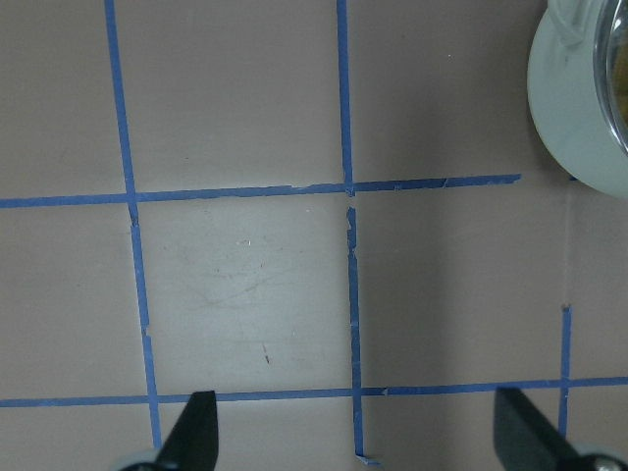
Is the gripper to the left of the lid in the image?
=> Yes.
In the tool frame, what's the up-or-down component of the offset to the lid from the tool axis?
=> Up by 19 centimeters.
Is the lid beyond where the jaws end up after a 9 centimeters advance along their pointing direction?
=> Yes.
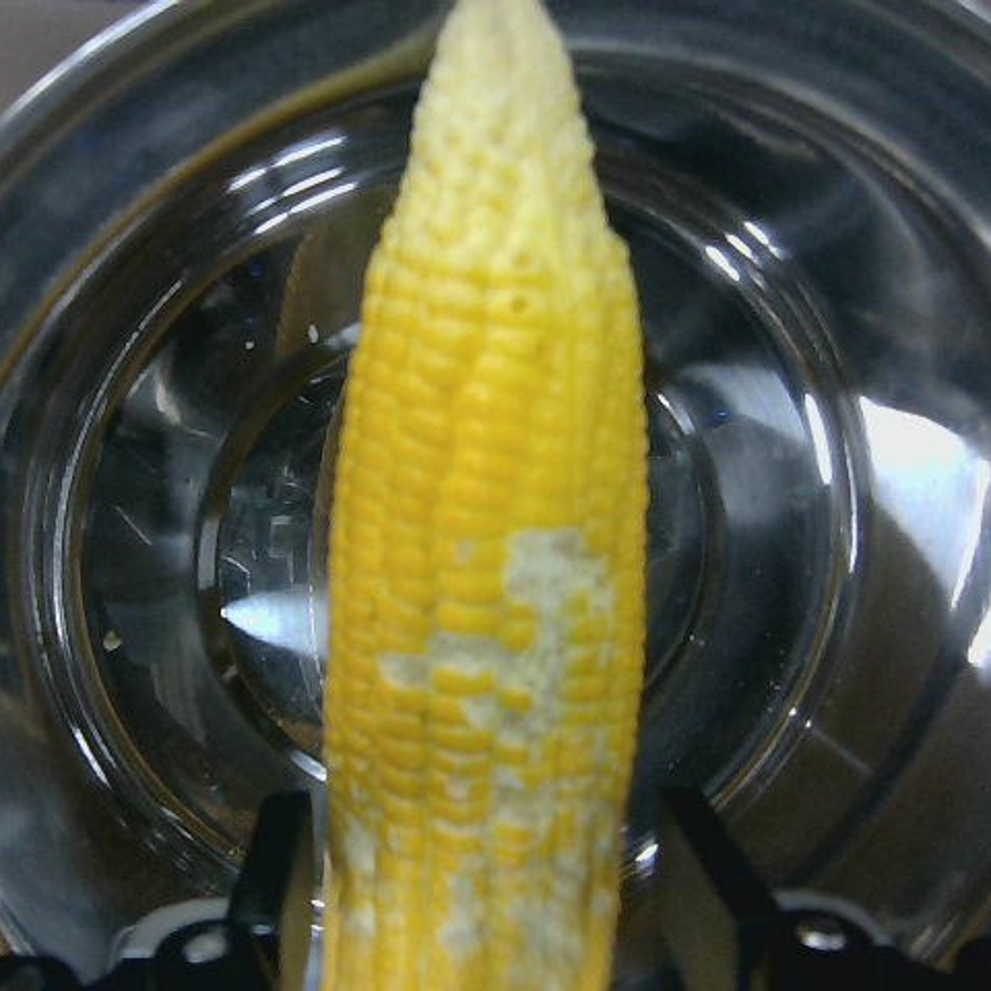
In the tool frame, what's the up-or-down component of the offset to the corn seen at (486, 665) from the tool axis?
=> Up by 4 centimeters.
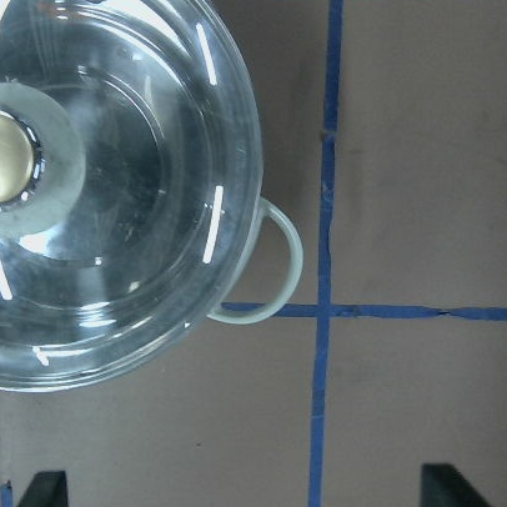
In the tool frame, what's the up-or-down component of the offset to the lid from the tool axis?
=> Up by 10 centimeters.
